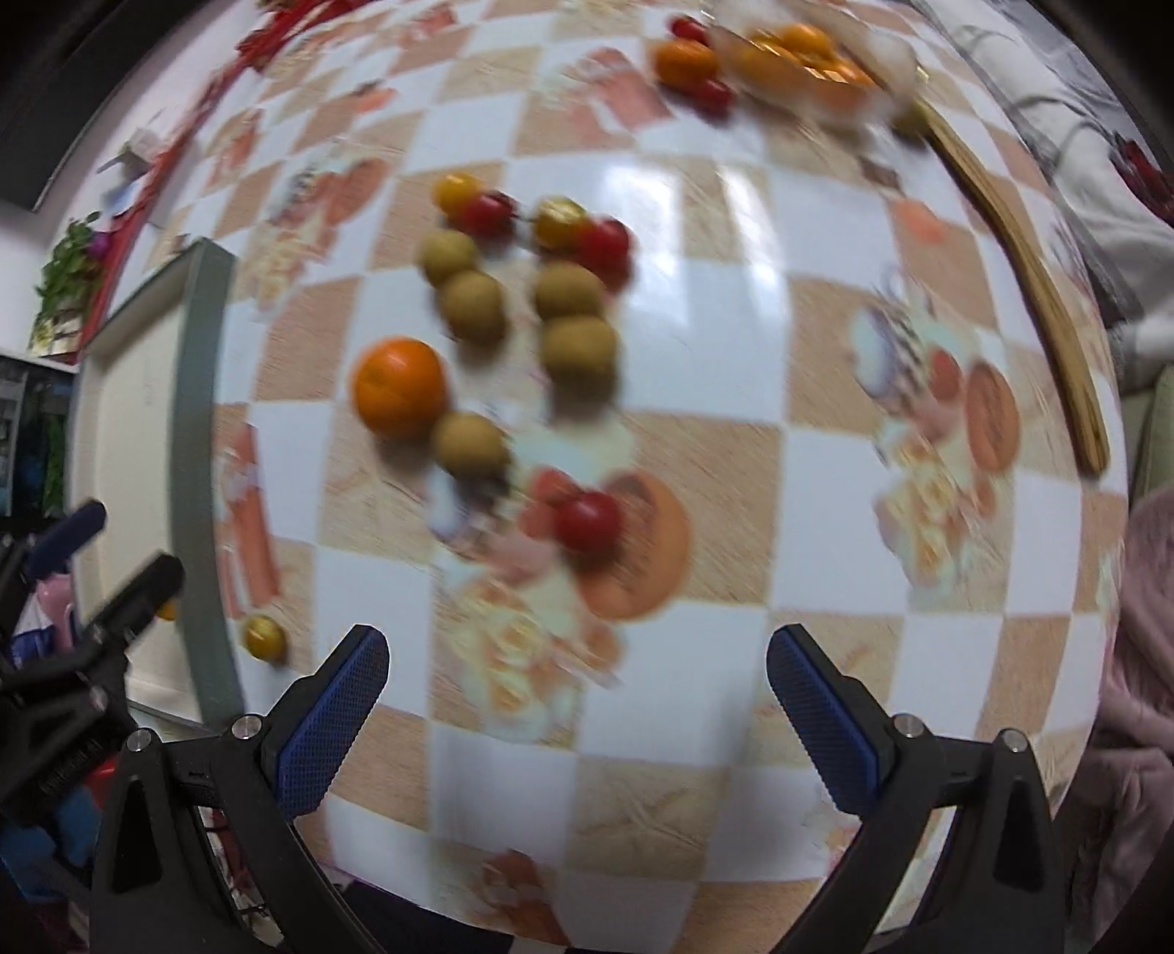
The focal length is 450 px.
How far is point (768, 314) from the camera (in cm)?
15.6
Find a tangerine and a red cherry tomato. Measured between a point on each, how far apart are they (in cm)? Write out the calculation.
Tangerine: at (397, 389), depth ≈ 14.6 cm
Red cherry tomato: at (588, 521), depth ≈ 14.4 cm
Offset in the image plane ≈ 8.1 cm
Depth offset = 14.6 − 14.4 = 0.2 cm
Total distance = √(offset in the image plane² + depth offset²) = √(8.1² + 0.2²) = 8.1 cm
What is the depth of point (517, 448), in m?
0.169
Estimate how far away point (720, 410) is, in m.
0.157
